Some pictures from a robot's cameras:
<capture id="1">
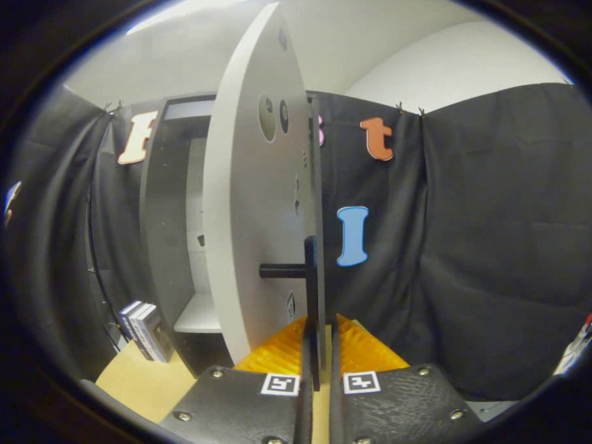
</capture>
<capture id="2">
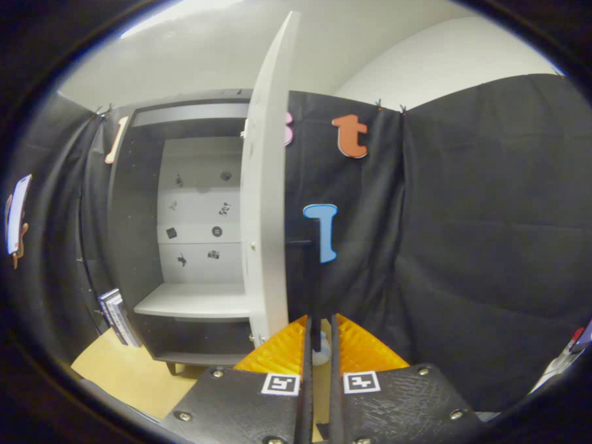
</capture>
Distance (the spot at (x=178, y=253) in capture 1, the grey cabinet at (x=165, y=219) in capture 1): 13.1 cm
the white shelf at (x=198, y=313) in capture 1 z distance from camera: 46.7 cm
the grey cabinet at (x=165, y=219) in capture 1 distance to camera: 48.4 cm
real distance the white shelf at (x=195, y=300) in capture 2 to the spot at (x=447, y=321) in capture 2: 97.1 cm
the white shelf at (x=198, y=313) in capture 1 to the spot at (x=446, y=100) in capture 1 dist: 160.2 cm
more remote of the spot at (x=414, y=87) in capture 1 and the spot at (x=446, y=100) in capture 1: the spot at (x=414, y=87) in capture 1
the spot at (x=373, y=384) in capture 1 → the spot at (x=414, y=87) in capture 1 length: 171.1 cm
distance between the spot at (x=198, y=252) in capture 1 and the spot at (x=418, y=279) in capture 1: 109.3 cm
